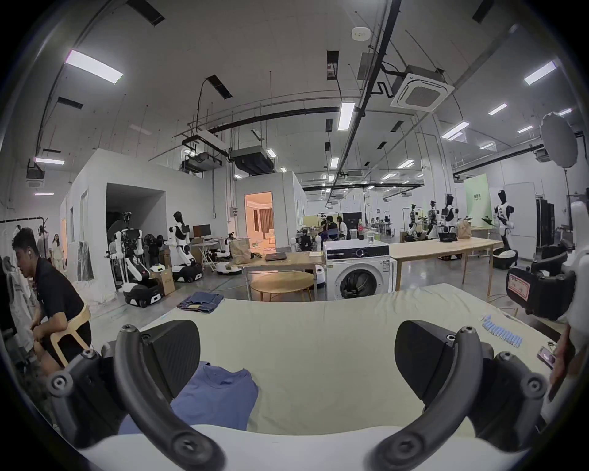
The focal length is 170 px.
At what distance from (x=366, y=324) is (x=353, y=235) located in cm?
127.7

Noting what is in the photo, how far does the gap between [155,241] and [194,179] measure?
268.0 centimetres

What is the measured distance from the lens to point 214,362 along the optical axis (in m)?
0.51

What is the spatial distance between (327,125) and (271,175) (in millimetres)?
3269

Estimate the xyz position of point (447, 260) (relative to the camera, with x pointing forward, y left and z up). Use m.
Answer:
(3.123, -3.660, -0.578)

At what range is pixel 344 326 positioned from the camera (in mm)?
752

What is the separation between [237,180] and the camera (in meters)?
6.42

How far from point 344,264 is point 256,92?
552.9cm

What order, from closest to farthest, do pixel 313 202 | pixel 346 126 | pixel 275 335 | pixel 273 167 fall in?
pixel 275 335, pixel 346 126, pixel 273 167, pixel 313 202

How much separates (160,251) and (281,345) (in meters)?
4.74

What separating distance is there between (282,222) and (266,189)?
1.42 metres

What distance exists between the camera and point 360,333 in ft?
2.21

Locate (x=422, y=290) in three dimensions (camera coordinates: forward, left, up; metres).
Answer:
(0.954, -0.872, -0.373)

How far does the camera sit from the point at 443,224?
11.205 feet

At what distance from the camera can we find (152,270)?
237.7 cm

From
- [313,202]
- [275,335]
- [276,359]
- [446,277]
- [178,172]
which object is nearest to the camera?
[276,359]

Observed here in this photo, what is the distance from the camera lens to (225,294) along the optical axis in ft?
8.75

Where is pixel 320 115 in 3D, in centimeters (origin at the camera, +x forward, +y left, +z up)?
(568.3, -98.7, 465.7)

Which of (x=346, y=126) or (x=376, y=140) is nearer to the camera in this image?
(x=346, y=126)

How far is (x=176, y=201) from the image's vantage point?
14.416 ft

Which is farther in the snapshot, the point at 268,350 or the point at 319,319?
the point at 319,319

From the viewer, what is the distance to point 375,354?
0.52 meters

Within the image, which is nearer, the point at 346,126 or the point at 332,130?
the point at 346,126
